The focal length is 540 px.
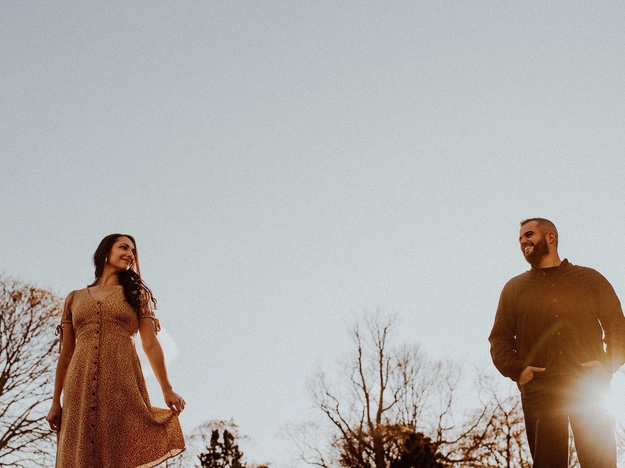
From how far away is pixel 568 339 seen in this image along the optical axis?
3.43 meters

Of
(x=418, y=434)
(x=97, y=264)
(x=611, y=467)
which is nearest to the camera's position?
(x=611, y=467)

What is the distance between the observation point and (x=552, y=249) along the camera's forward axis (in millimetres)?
3794

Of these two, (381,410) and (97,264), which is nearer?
(97,264)

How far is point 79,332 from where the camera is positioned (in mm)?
3552

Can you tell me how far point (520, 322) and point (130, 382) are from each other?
2.59m

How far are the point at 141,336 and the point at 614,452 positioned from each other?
3013mm

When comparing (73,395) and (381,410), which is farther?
(381,410)

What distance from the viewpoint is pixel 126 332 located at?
11.6ft

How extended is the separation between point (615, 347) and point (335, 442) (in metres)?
22.1

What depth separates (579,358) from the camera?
11.1ft

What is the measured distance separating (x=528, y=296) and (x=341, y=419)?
2244 cm

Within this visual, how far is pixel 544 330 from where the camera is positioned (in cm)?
353

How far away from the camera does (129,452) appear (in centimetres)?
316

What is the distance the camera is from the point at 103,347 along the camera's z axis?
3433 mm

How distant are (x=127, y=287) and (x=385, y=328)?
79.5 feet

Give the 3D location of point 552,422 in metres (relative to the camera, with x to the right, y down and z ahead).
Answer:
(1.45, 1.14, 3.26)

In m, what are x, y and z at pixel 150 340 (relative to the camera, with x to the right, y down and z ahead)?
(-1.07, 0.70, 3.58)

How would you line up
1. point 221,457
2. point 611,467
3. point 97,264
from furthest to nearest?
point 221,457, point 97,264, point 611,467

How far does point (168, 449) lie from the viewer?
3.26 meters

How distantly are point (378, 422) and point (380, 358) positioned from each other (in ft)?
10.5

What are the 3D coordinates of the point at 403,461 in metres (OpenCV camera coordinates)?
(3.47, 8.74, 20.69)

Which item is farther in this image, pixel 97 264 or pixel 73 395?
pixel 97 264
